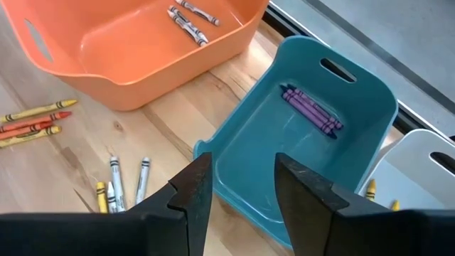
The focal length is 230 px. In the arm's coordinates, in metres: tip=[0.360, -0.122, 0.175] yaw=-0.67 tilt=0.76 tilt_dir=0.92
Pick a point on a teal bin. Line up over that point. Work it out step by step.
Teal bin: pixel (266, 129)
Where the gripper would land: (237, 200)
Offset right in the image: about 0.039 m
Offset up in the image: about 0.091 m
Image right, in the arm's axes = (cos(yaw), sin(yaw)) = (cos(-0.67), sin(-0.67)) = (0.784, -0.621)
Image up, in the arm's axes = (-sin(yaw), cos(yaw)) = (0.621, 0.784)
Move = offset right * image right + offset up * image up = 0.039 * (0.784, -0.621) + 0.091 * (0.621, 0.784) = (0.087, 0.047) m
Target = tip + move = (0.360, -0.122) + (0.087, 0.047) = (0.447, -0.075) m
Distance to move = sqrt(0.087^2 + 0.047^2) = 0.099 m
Lined up before the move (within 0.02 m)? 0.099 >= 0.02, so no
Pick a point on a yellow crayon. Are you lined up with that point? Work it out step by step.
Yellow crayon: pixel (62, 104)
Where the gripper would land: (237, 200)
Offset right in the image: about -0.230 m
Offset up in the image: about 0.119 m
Image right, in the arm's axes = (cos(yaw), sin(yaw)) = (cos(-0.67), sin(-0.67)) = (0.784, -0.621)
Image up, in the arm's axes = (-sin(yaw), cos(yaw)) = (0.621, 0.784)
Move = offset right * image right + offset up * image up = -0.230 * (0.784, -0.621) + 0.119 * (0.621, 0.784) = (-0.106, 0.236) m
Target = tip + move = (0.360, -0.122) + (-0.106, 0.236) = (0.254, 0.114) m
Distance to move = sqrt((-0.106)^2 + 0.236^2) = 0.259 m
Lined up (within 0.02 m)? 0.259 >= 0.02, so no
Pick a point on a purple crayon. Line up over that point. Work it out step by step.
Purple crayon: pixel (288, 96)
Where the gripper would land: (237, 200)
Offset right in the image: about 0.071 m
Offset up in the image: about 0.137 m
Image right, in the arm's axes = (cos(yaw), sin(yaw)) = (cos(-0.67), sin(-0.67)) = (0.784, -0.621)
Image up, in the arm's axes = (-sin(yaw), cos(yaw)) = (0.621, 0.784)
Move = offset right * image right + offset up * image up = 0.071 * (0.784, -0.621) + 0.137 * (0.621, 0.784) = (0.141, 0.063) m
Target = tip + move = (0.360, -0.122) + (0.141, 0.063) = (0.501, -0.059) m
Distance to move = sqrt(0.141^2 + 0.063^2) = 0.154 m
Lined up before the move (within 0.02 m)? 0.154 >= 0.02, so no
